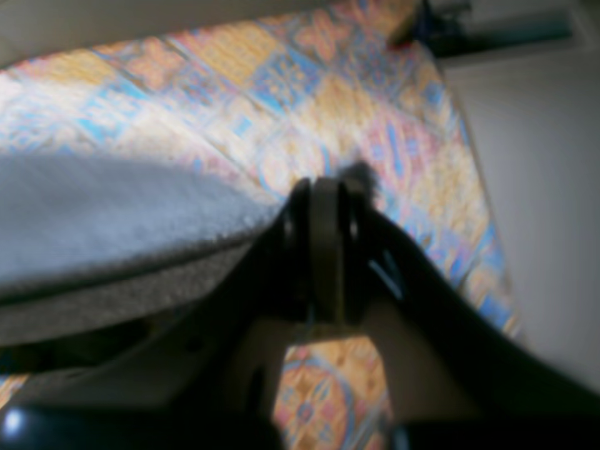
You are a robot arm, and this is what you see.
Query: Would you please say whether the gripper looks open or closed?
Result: It looks closed or nearly closed
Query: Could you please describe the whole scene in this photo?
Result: The photo is a blurry view of a surface covered in a colourful pattern of blue, orange, yellow and pink patches, with plain grey areas beyond its edges. A smooth grey item, possibly cloth, extends in from the left. A dark gripper reaches up from the bottom and covers part of the view.
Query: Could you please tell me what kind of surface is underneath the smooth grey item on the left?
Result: A colourful patterned surface
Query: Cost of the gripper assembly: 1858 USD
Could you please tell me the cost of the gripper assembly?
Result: 1858 USD
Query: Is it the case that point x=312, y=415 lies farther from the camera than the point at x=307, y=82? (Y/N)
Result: N
